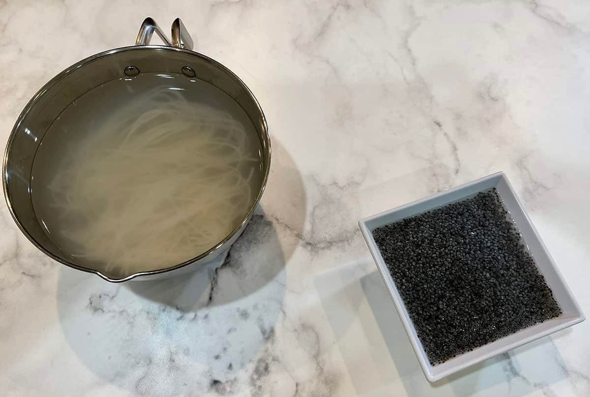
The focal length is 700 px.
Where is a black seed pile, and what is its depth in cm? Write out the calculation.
Position in the image: (465, 276)
Edge pixels: (394, 223), (534, 323)
Span in the image = √((534 - 394)² + (323 - 223)²) = 172 px
Physical span ≈ 11.5 cm
Depth = focal length × physical span / span in the image = 700 × 11.5 / 172 = 46.8 cm
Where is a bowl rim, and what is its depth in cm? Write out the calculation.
Position in the image: (89, 61)
Edge pixels: (2, 169), (271, 148)
Span in the image = √((271 - 2)² + (169 - 148)²) = 270 px
Physical span ≈ 16.7 cm
Depth = focal length × physical span / span in the image = 700 × 16.7 / 270 = 43.3 cm
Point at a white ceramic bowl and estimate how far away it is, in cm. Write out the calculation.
Position in the image: (532, 246)
Edge pixels: (398, 207), (546, 335)
Span in the image = √((546 - 398)² + (335 - 207)²) = 196 px
Physical span ≈ 12.7 cm
Depth = focal length × physical span / span in the image = 700 × 12.7 / 196 = 45.4 cm
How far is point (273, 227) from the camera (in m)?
0.50
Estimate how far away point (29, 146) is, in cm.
44.9
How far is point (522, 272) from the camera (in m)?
0.46
